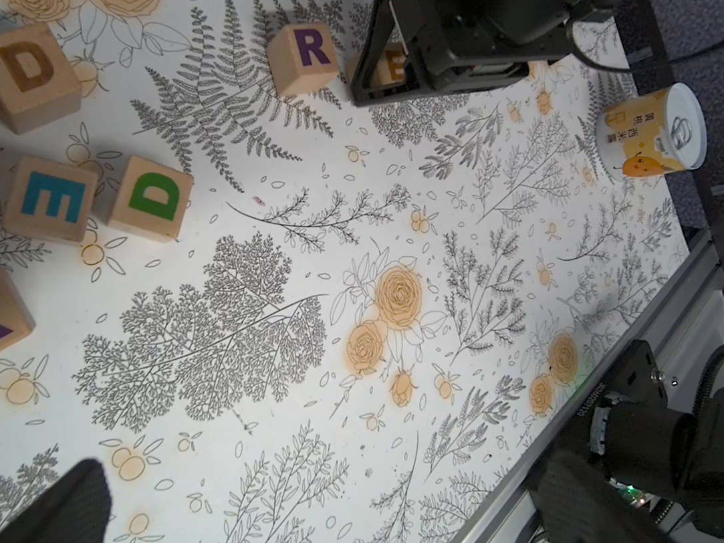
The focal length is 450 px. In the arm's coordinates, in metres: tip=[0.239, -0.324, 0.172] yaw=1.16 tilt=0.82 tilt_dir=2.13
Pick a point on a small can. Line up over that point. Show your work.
Small can: at (651, 132)
Where the gripper would land: (163, 379)
Offset right in the picture ≈ 0.400 m
Offset up in the picture ≈ 0.175 m
Picture right, in the arm's axes = (cos(yaw), sin(yaw)) = (cos(1.16), sin(1.16)) = (0.399, 0.917)
Picture up, in the arm's axes = (-sin(yaw), cos(yaw)) = (-0.917, 0.399)
Move = offset right * picture right + offset up * picture up = 0.400 * (0.399, 0.917) + 0.175 * (-0.917, 0.399) = (-0.001, 0.437) m
New position = tip + move = (0.239, -0.324) + (-0.001, 0.437) = (0.238, 0.113) m
Distance to move = sqrt((-0.001)^2 + 0.437^2) = 0.437 m
Lined up before the move (within 0.02 m)? 0.437 >= 0.02, so no
